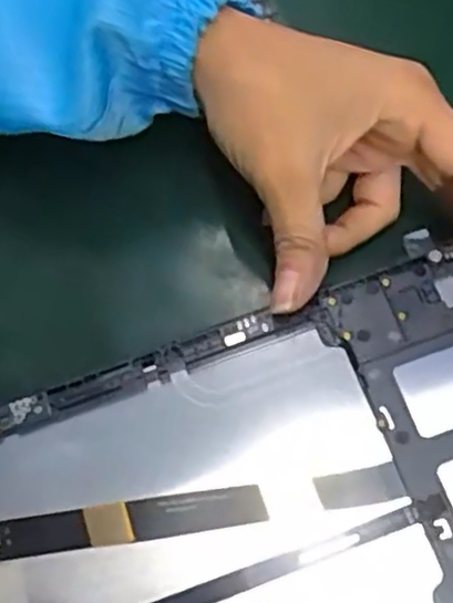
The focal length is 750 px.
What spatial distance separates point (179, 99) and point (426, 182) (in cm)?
10.3

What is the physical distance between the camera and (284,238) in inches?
10.88

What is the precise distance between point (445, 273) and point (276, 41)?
0.106 metres

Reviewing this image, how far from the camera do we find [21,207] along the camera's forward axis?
350mm

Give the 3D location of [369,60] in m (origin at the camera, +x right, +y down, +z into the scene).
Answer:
(0.051, -0.086, 0.270)

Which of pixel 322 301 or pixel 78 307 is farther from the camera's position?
pixel 78 307

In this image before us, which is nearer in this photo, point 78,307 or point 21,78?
point 21,78

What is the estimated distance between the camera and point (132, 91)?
304mm

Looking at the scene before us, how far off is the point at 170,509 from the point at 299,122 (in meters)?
0.145

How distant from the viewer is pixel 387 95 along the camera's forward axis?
0.873 ft

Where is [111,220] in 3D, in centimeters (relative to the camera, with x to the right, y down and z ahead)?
(-5.2, -3.6, 34.2)

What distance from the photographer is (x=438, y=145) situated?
0.269 metres

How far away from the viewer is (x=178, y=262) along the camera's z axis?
1.079 ft

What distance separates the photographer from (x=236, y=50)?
27.7 cm

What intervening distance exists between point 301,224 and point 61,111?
10.2 cm

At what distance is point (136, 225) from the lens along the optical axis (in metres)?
0.338

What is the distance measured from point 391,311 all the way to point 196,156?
0.118 metres

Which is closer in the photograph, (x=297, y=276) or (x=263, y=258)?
(x=297, y=276)

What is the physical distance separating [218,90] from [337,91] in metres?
0.043

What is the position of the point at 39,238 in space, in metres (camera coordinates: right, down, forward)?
(-0.085, -0.029, 0.343)

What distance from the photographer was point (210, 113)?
0.933 feet
